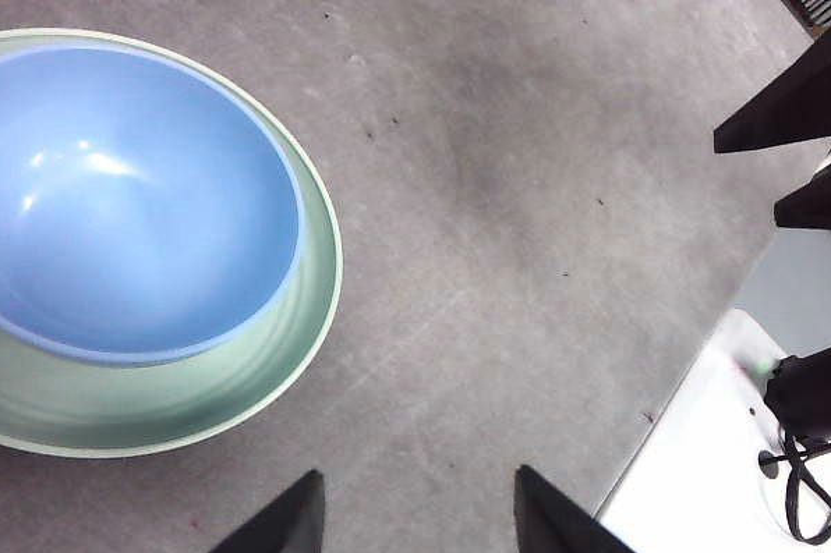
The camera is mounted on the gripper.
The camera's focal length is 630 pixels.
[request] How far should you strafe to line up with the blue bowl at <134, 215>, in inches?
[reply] left: 5.2 inches
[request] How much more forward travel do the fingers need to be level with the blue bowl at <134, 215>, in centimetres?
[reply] 18.7 centimetres
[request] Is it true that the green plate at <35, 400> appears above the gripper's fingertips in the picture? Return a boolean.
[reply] true
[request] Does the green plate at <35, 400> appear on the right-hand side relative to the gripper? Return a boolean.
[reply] false
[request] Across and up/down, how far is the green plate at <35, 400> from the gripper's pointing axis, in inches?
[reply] left: 5.6 inches; down: 1.3 inches
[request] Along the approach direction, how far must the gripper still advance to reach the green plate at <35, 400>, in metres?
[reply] 0.103 metres
